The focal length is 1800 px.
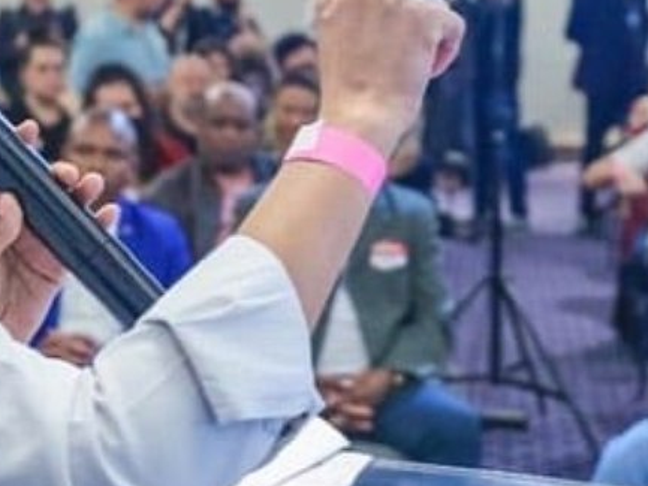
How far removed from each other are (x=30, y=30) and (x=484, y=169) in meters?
2.53

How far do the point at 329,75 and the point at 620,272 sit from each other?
4.66 m

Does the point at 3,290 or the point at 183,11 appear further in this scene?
the point at 183,11

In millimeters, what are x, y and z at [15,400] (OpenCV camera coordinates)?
(-122, 62, 704)

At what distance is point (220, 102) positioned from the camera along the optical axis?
418 cm

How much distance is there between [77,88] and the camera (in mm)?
6542

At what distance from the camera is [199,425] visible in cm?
72

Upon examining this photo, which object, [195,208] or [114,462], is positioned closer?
[114,462]

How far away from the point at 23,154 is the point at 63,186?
0.10 feet

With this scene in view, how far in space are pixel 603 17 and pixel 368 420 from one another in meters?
5.59

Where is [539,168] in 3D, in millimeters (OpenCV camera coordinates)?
(1227, -424, 10316)

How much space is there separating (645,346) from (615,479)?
1.21 meters

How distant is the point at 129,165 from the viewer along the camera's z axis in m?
3.92

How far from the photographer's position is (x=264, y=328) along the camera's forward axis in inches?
29.1

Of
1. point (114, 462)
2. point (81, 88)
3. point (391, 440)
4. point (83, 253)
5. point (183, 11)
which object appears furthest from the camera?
point (183, 11)

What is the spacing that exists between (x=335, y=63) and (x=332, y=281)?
110 mm

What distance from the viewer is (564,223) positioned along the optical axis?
340 inches

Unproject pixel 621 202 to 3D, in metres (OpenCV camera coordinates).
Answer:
(0.92, -0.12, 5.62)

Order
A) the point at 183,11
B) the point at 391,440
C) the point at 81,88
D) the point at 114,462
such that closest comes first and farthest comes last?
the point at 114,462, the point at 391,440, the point at 81,88, the point at 183,11

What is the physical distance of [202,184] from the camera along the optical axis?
4235 millimetres

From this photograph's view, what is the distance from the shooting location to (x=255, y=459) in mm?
753

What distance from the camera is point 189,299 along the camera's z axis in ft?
2.42
